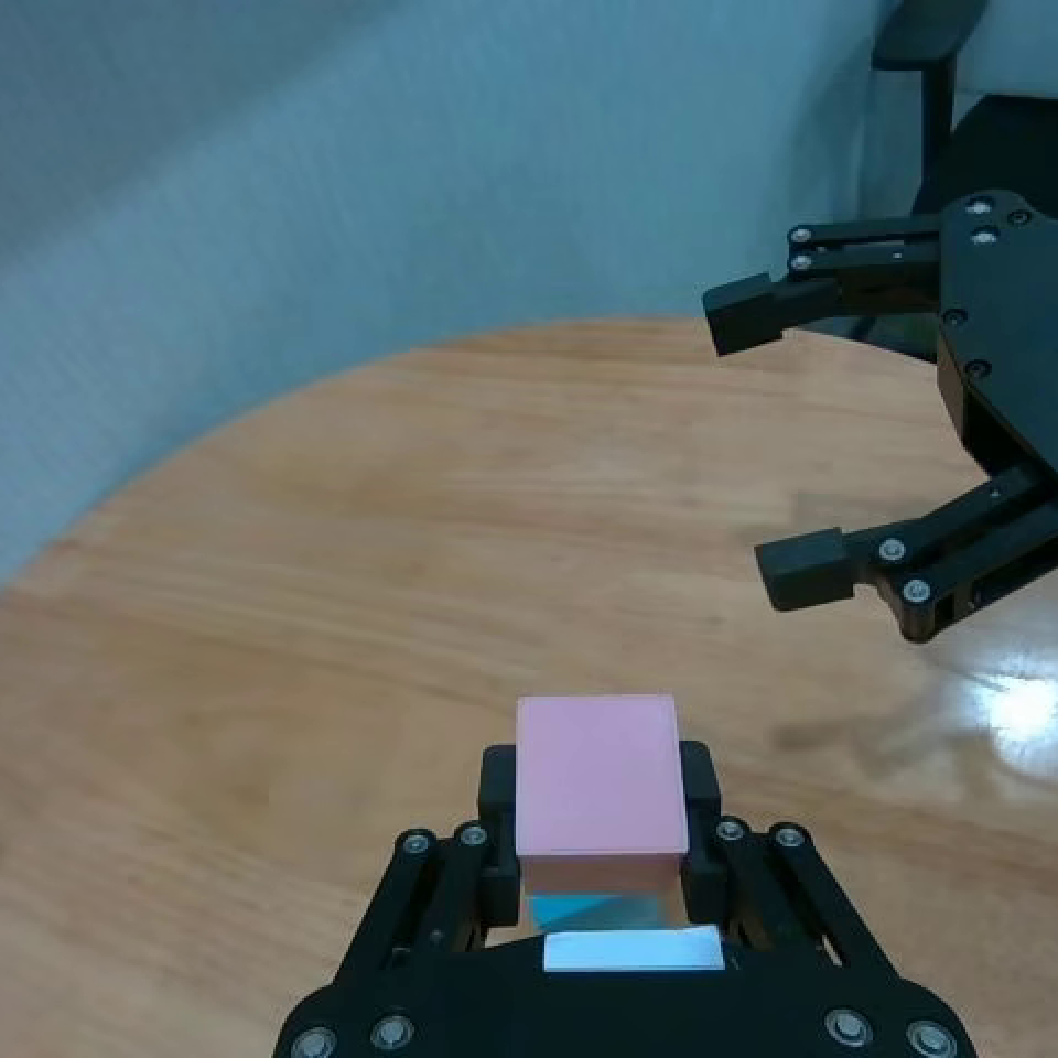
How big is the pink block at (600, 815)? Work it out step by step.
Real size ≈ 3.3 cm
Opposite edges: (598, 698), (602, 892)
Size in pixels = √((602 − 598)² + (892 − 698)²) = 194 px
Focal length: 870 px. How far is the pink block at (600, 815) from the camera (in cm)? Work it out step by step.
Distance = focal length × real size / size in pixels = 870 × 3.3 / 194 = 14.8 cm
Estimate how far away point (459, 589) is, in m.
0.364
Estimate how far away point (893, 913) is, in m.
0.254
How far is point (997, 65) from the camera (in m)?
1.060
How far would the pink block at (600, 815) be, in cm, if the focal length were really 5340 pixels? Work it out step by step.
Distance = focal length × real size / size in pixels = 5340 × 3.3 / 194 = 90.8 cm
